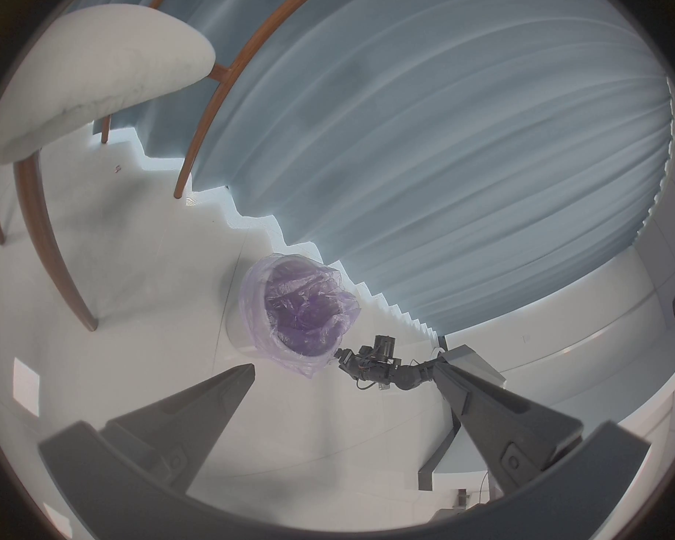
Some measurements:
1. In three-dimensional space, how far apart are pixel (x=285, y=434) and pixel (x=406, y=188) in centimeters? Digits only.
89.7
2. Distance between pixel (x=338, y=374) and pixel (x=489, y=274) please
Answer in centimeters. Digits only.
103.3
3. Compute the depth of pixel (x=489, y=274) in camera coordinates. Answer in centimeters. Digits only.
96.6
4. How much distance separates the camera from pixel (x=285, y=434) in centimeters? Digits only.
45.2
5. Pixel (x=406, y=188) closer than 30 cm to the lens? Write 1 for yes and 0 for no.
0
6. Please tell me the depth of pixel (x=272, y=248) as seen from the camera. Answer in centimeters. Digits only.
69.7
